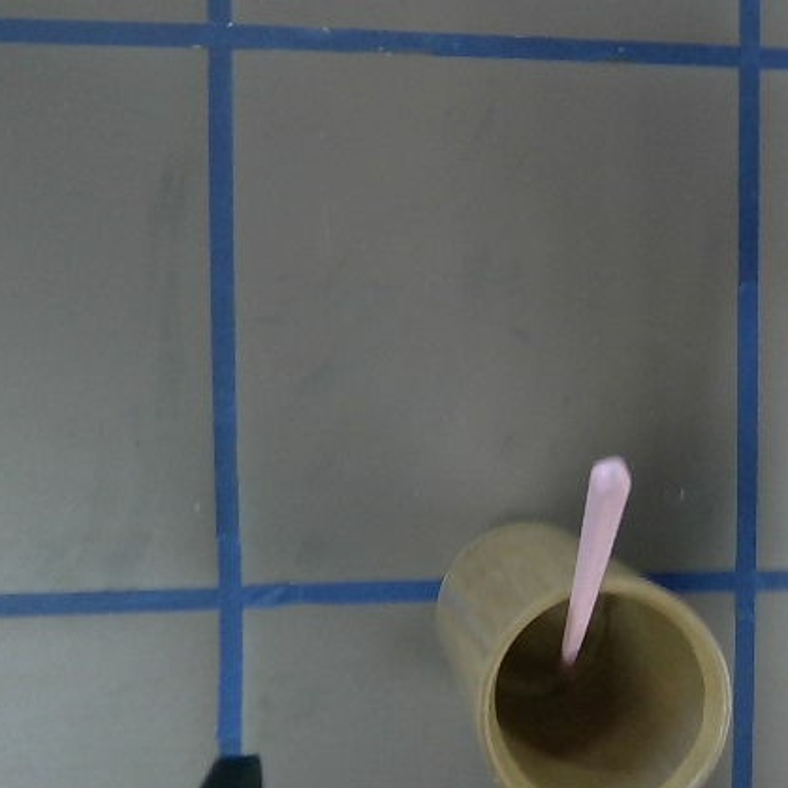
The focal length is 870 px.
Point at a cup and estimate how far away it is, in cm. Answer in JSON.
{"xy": [602, 747], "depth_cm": 32.6}
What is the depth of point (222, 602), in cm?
38.4
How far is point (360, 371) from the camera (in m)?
0.39
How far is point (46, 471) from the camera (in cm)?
37.2
